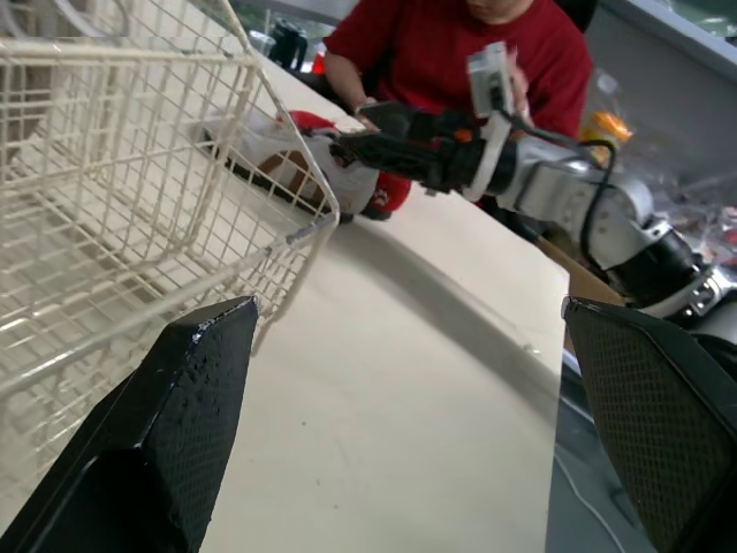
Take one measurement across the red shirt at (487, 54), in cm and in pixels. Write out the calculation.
Actual size ≈ 52.7 cm
Opposite edges: (338, 27), (589, 73)
Size in pixels = √((589 − 338)² + (73 − 27)²) = 255 px
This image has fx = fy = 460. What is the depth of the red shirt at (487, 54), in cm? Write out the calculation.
Depth = focal length × actual size ÷ size in pixels = 460 × 52.7 ÷ 255 = 95.1 cm
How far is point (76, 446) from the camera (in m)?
0.058
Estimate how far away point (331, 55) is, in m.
0.956
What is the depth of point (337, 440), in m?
0.238
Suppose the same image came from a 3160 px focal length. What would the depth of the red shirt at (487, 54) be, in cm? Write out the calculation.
Depth = focal length × actual size ÷ size in pixels = 3160 × 52.7 ÷ 255 = 653.1 cm
